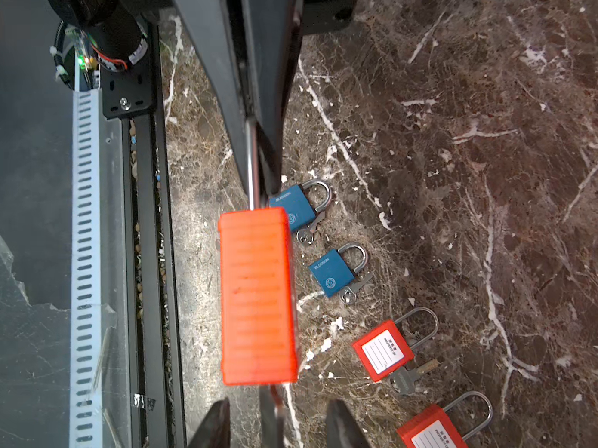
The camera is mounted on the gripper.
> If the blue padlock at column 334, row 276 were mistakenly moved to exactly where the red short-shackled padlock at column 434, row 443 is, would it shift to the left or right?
right
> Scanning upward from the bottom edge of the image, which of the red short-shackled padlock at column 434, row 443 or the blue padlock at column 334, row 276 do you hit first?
the red short-shackled padlock
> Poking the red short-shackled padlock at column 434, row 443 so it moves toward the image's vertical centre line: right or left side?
right
